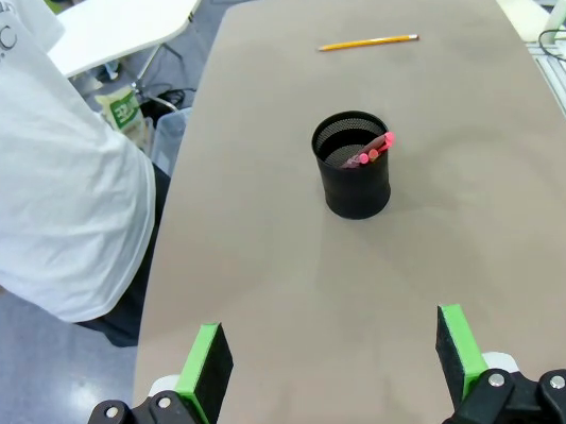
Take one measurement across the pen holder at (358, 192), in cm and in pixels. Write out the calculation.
Actual size ≈ 12.3 cm
Edges: (348, 111), (354, 218)
Apparent size = √((354 - 348)² + (218 - 111)²) = 107 px
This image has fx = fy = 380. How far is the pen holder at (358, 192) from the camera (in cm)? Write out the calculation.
Depth = focal length × actual size / apparent size = 380 × 12.3 / 107 = 43.7 cm
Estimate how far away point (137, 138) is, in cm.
180.2
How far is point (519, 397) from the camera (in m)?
0.087
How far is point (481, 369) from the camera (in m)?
0.097
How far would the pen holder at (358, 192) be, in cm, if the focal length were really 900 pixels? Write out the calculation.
Depth = focal length × actual size / apparent size = 900 × 12.3 / 107 = 103.5 cm
